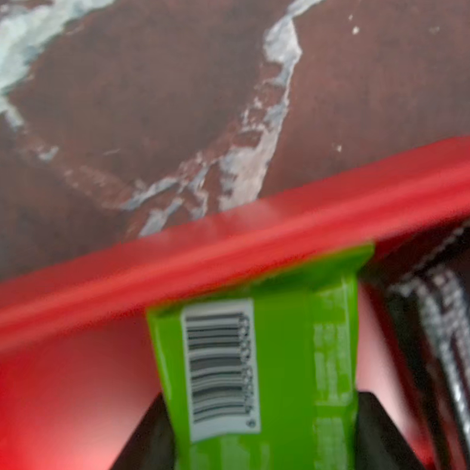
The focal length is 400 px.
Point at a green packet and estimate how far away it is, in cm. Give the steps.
Pixel: (254, 350)
Edge pixels: (163, 392), (356, 392)
Size in the image = 356 - 163 = 193 px
Actual size ≈ 3.9 cm
Distance from the camera = focal length · actual size / size in the image = 400 · 3.9 / 193 = 8.1 cm
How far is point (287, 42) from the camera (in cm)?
10.6
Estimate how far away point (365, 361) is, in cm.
10.8
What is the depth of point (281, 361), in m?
0.080
